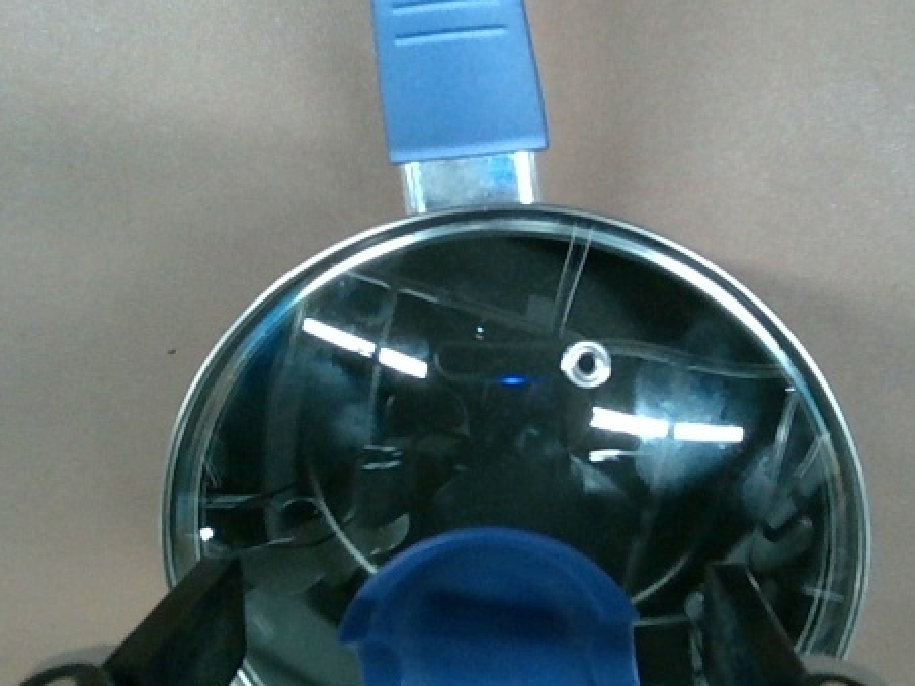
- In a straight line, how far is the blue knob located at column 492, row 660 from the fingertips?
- ~17 mm
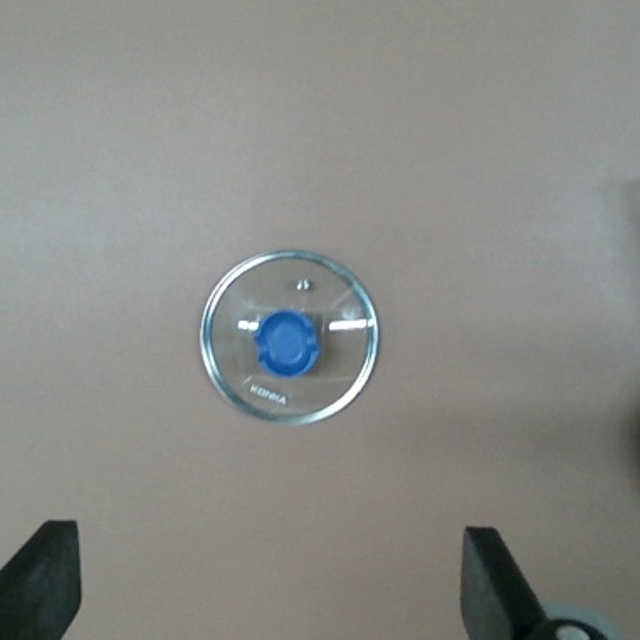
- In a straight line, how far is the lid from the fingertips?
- ~423 mm
